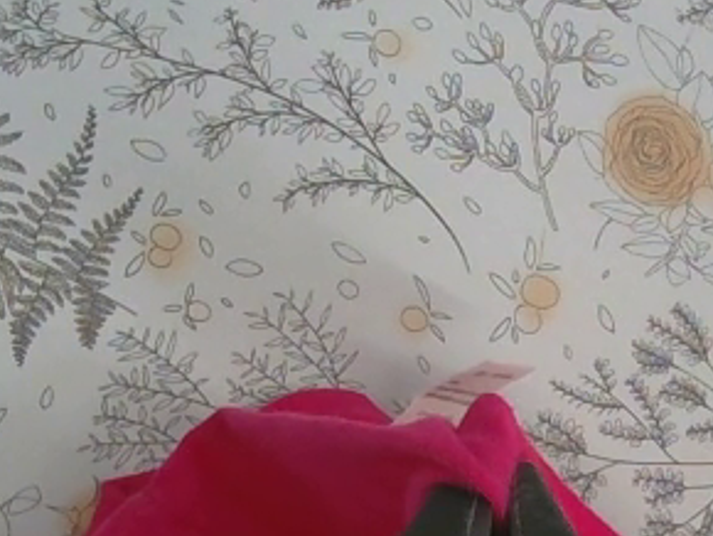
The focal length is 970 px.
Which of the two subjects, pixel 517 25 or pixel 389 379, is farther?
pixel 517 25

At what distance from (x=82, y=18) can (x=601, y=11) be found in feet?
0.54

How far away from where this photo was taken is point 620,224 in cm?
31.7

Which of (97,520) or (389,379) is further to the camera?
(389,379)

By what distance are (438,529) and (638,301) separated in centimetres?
22.4

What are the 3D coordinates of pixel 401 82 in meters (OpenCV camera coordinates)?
(0.016, -0.059, 0.318)

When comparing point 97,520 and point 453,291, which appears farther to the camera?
point 453,291

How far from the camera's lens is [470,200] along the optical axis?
313 millimetres

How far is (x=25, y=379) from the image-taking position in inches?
11.39

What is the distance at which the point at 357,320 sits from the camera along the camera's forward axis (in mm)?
302

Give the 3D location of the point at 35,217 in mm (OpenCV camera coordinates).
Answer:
(-91, -14, 298)

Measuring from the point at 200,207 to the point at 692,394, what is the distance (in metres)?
0.17

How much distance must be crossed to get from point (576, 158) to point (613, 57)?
39 mm

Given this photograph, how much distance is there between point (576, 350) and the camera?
0.31m

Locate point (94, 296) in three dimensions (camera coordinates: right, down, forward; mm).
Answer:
(-75, 9, 296)

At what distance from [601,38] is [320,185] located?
109mm

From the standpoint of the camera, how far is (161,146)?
306 millimetres

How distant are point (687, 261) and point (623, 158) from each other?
4.1 centimetres

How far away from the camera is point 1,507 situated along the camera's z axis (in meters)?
0.28

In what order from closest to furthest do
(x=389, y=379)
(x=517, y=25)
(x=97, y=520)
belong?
(x=97, y=520) < (x=389, y=379) < (x=517, y=25)

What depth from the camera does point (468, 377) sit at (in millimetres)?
302

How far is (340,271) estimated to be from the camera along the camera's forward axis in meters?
0.30

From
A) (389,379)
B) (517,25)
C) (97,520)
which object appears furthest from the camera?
(517,25)
